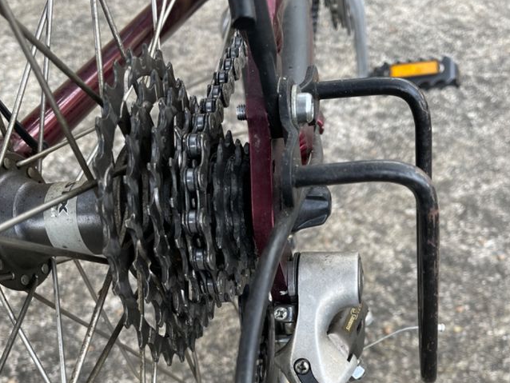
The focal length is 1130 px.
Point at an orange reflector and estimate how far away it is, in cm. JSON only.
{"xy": [415, 69], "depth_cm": 123.6}
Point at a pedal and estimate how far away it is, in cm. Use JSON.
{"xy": [423, 72], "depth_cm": 123.0}
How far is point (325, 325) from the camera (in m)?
0.70
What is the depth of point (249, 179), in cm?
64.6
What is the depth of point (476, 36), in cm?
133.1
